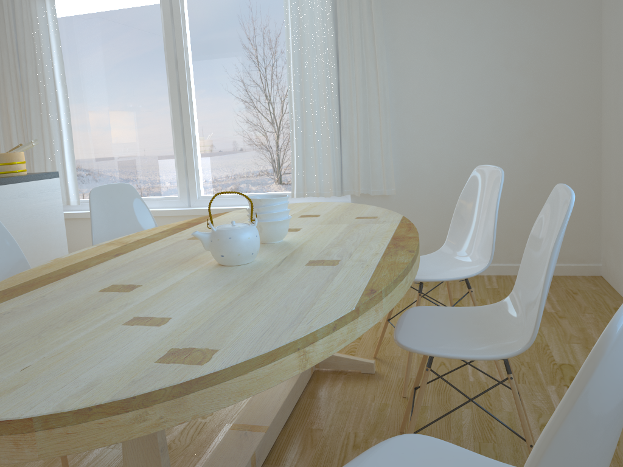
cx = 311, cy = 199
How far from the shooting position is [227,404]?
0.87 meters

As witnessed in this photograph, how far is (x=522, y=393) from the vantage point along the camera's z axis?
2.16 meters

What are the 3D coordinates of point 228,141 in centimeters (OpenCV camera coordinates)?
(-67, -47, 432)

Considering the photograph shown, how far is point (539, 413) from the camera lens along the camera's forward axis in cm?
200

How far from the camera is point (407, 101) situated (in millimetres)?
3838

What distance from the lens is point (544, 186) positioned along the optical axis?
3.69 meters

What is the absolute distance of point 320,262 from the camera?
152 centimetres

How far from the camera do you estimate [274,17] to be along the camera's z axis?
4092mm

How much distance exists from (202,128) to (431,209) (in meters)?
1.92

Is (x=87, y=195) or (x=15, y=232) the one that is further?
(x=87, y=195)

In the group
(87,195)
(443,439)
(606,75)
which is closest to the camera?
(443,439)

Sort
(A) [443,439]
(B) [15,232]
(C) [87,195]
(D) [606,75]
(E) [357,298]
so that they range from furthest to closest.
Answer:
(C) [87,195] > (D) [606,75] > (B) [15,232] > (A) [443,439] > (E) [357,298]

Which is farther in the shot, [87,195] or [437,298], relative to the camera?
[87,195]

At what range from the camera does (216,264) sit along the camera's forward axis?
157 cm

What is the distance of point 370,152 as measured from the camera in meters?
3.88

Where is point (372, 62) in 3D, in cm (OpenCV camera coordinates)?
(43, -97, 380)

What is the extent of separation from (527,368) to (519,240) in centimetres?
156

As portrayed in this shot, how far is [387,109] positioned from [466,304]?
1.45m

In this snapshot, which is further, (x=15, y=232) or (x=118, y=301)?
(x=15, y=232)

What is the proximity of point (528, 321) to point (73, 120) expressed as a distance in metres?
4.21

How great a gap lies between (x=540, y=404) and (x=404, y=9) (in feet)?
8.92

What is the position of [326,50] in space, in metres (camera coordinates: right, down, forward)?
(0.11, -1.07, 3.85)

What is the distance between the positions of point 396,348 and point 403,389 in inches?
19.3
